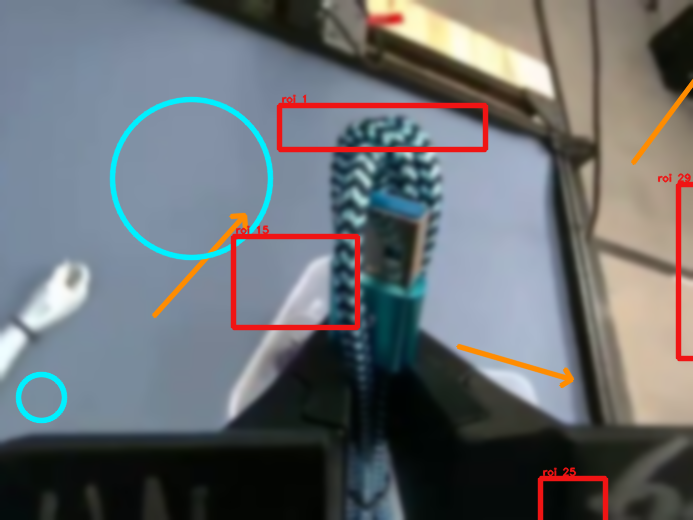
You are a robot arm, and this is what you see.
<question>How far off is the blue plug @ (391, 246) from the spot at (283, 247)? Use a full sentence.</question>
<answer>The real-world distance between the spot at (283, 247) and the blue plug @ (391, 246) is approximately 32.7 cm.</answer>
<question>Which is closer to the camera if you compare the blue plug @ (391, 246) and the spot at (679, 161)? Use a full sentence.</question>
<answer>Of the blue plug @ (391, 246) and the spot at (679, 161), nearest the camera position is the blue plug @ (391, 246).</answer>
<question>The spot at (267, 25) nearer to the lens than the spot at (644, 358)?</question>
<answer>yes</answer>
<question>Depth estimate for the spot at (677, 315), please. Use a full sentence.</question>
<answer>The depth of the spot at (677, 315) is 183.4 cm.</answer>
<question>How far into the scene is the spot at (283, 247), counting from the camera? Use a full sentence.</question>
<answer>In this image, the depth of the spot at (283, 247) is roughly 39.7 cm.</answer>
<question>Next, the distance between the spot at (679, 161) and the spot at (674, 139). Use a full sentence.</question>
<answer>The distance separating the spot at (679, 161) and the spot at (674, 139) is roughly 15.0 cm.</answer>
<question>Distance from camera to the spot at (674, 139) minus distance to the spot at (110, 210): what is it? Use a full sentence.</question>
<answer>Measured from the camera, the spot at (674, 139) sits behind the spot at (110, 210) by 207.6 cm.</answer>
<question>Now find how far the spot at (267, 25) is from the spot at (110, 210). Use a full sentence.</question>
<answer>The real-world distance between the spot at (110, 210) and the spot at (267, 25) is approximately 26.9 cm.</answer>
